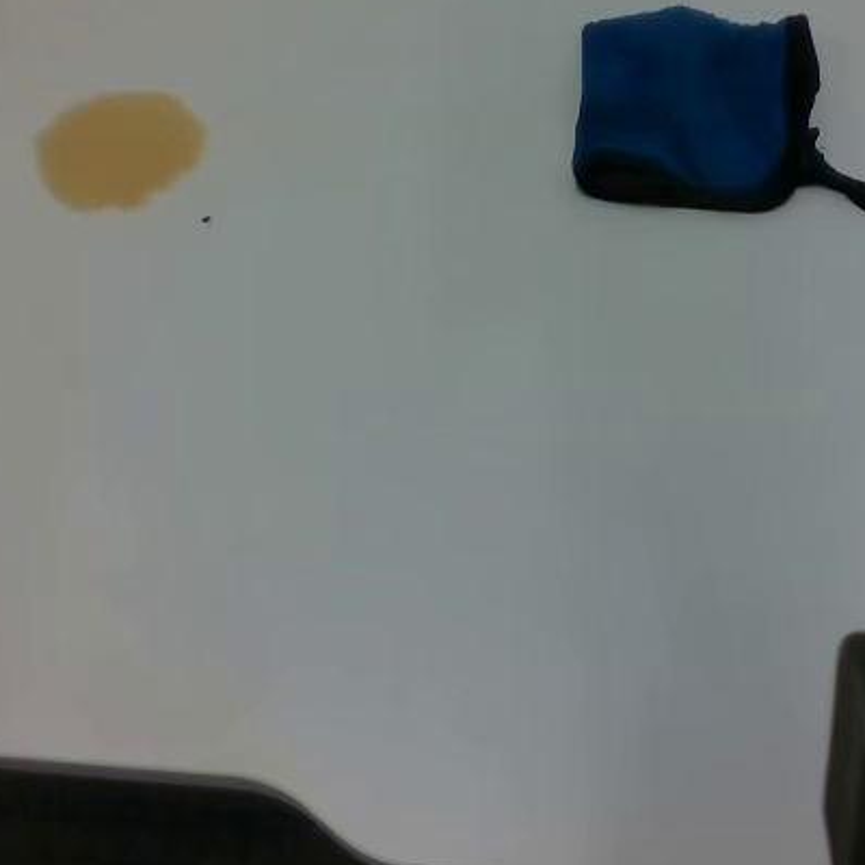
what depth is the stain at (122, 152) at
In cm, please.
61.9
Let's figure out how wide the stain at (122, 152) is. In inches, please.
3.1
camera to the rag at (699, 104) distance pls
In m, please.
0.614
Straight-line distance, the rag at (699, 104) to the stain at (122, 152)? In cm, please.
27.1
